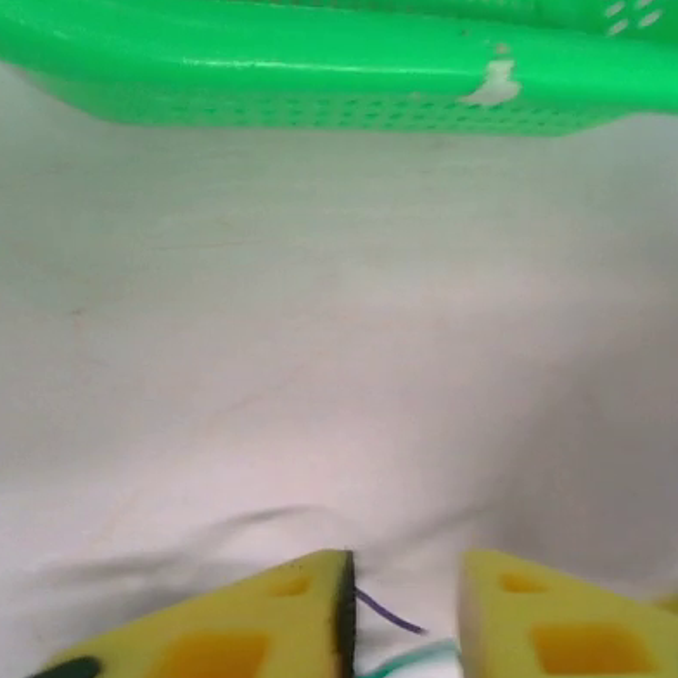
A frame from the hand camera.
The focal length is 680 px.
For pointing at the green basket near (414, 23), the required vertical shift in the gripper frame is up.
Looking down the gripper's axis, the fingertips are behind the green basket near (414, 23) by 2.2 in.
